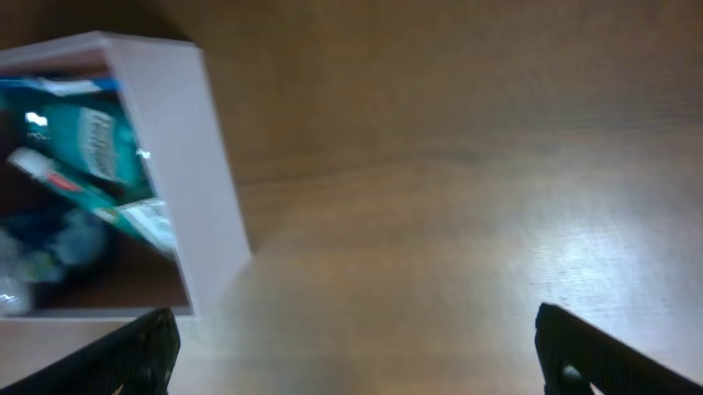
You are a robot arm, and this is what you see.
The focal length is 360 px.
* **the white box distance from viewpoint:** 23.9cm
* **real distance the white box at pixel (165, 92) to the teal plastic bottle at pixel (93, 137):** 9.5cm
